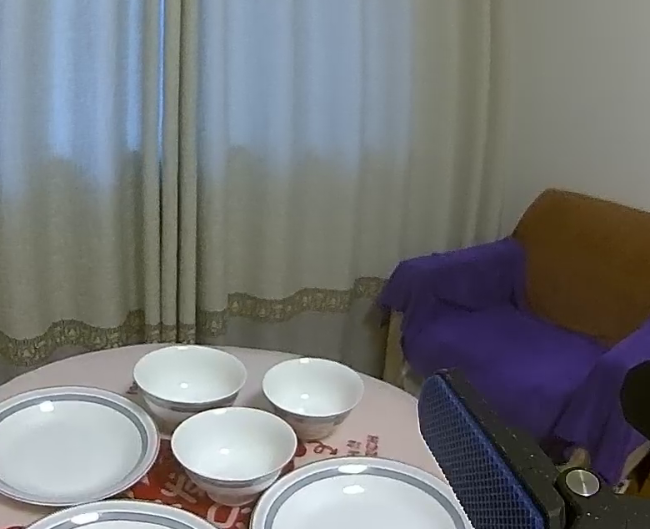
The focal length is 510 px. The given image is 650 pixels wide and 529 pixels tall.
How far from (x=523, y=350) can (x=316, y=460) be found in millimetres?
1158

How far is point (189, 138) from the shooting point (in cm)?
127.9

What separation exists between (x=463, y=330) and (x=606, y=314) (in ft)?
1.701

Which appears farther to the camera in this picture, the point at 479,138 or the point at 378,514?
the point at 479,138

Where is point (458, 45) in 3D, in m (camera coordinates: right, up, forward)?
(0.512, 0.752, 1.718)

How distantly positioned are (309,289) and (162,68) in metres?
0.828

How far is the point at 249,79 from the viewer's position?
1.387 metres

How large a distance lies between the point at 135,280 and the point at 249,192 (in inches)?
16.21

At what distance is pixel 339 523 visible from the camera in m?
0.452

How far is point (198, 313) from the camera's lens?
147.3 cm

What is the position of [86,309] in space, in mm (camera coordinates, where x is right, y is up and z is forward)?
(-638, -133, 1307)

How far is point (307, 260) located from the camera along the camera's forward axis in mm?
1659

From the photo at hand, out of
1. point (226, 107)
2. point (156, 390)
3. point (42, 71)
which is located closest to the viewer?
point (156, 390)

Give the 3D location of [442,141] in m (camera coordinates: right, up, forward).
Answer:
(0.418, 0.407, 1.741)

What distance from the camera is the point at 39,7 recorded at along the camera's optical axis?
1.004 metres

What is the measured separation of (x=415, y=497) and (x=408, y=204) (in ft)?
4.514

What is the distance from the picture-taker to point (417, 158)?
5.720ft

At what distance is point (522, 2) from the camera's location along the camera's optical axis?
5.704ft

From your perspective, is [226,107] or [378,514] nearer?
[378,514]

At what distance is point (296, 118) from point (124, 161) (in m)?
0.507

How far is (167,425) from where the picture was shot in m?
0.564

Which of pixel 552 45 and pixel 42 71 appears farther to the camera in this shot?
pixel 552 45

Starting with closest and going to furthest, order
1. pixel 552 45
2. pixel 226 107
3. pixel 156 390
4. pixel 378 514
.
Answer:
1. pixel 378 514
2. pixel 156 390
3. pixel 226 107
4. pixel 552 45
